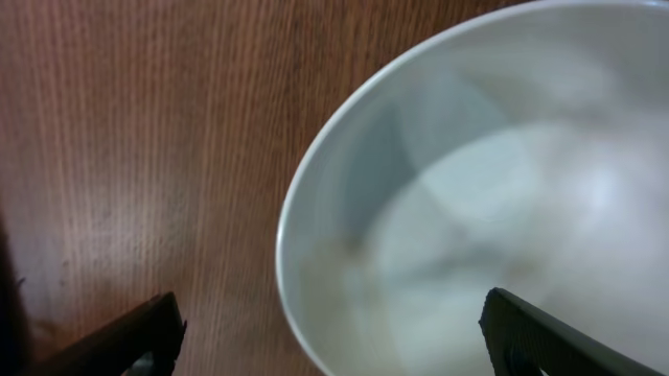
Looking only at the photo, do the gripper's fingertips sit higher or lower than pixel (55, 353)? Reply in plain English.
The gripper's fingertips are higher in the photo.
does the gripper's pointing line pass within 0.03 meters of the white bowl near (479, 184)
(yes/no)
No
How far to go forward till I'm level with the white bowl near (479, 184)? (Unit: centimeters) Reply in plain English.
The along-axis distance from the fingertips to the white bowl near (479, 184) works out to 4.1 centimeters.
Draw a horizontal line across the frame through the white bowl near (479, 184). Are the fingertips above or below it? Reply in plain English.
In the frame, the fingertips are below the white bowl near (479, 184).
